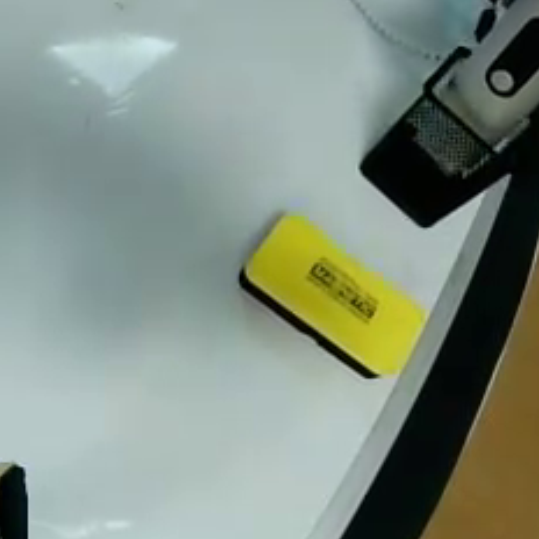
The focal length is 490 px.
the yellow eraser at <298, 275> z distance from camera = 27.7 cm.
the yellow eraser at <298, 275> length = 10.9 cm.
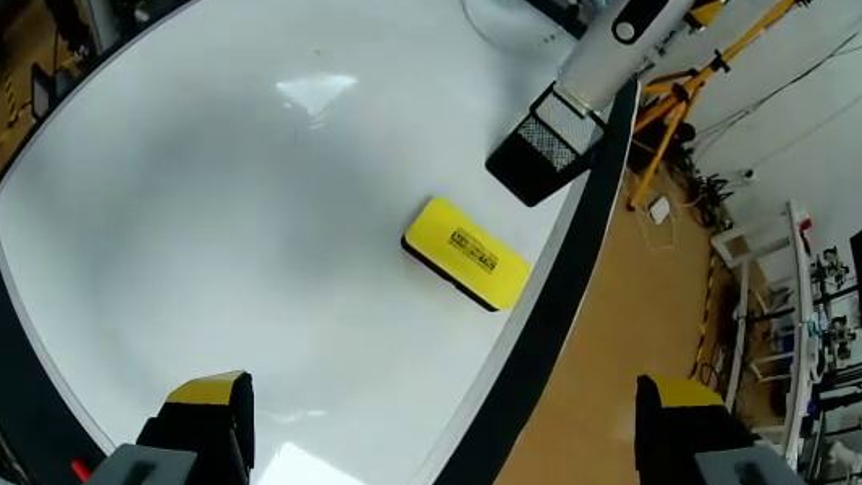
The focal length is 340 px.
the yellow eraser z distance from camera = 28.2 cm.
